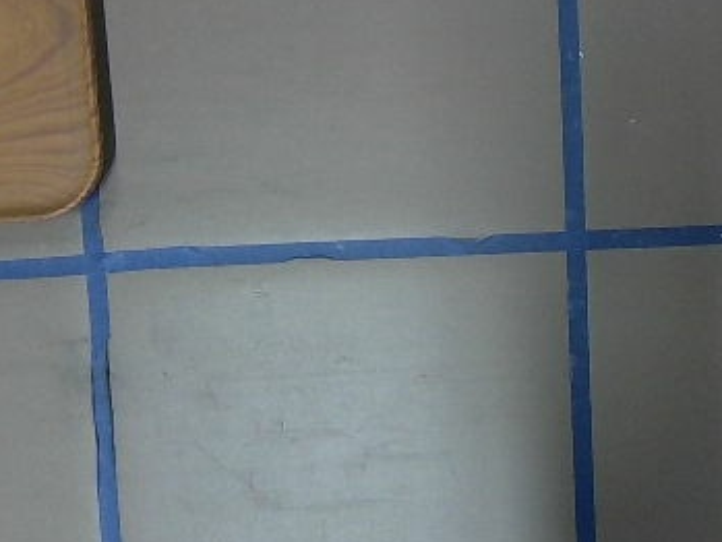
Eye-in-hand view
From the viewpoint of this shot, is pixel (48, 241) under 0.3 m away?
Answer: no
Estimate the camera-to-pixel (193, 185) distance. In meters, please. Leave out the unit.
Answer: 0.493
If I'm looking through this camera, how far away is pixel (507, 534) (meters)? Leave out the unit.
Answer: 0.484
